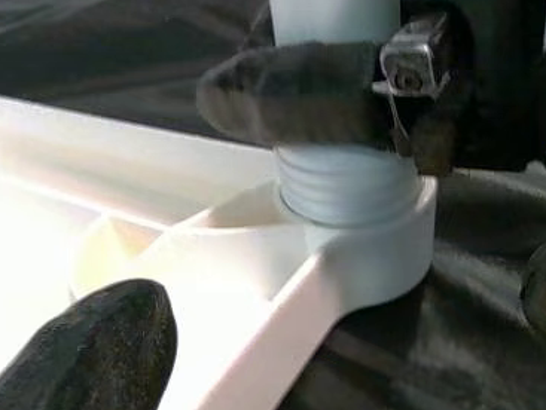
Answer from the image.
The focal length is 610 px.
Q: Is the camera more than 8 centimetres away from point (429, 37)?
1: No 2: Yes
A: 2
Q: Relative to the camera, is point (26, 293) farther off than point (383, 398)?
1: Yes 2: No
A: 1
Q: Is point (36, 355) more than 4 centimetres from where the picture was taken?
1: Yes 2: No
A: 1
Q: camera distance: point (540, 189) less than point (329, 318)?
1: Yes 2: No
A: 2
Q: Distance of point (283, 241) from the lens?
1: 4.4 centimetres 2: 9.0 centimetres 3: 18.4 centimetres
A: 3
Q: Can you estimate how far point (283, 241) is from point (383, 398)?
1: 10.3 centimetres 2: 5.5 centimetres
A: 2
